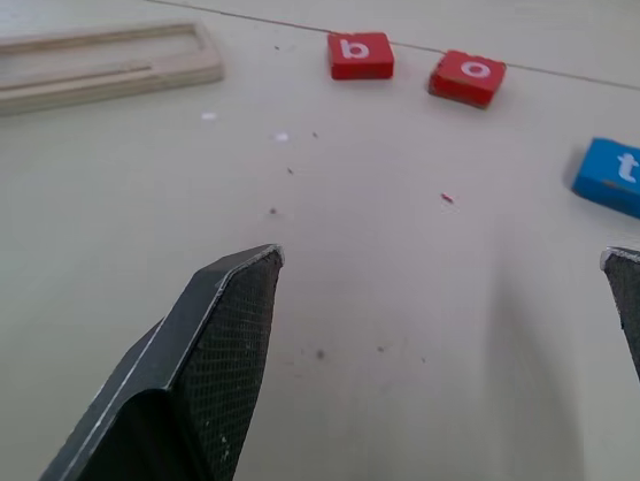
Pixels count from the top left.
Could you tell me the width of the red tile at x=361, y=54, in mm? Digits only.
33
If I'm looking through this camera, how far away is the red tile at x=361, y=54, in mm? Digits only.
240
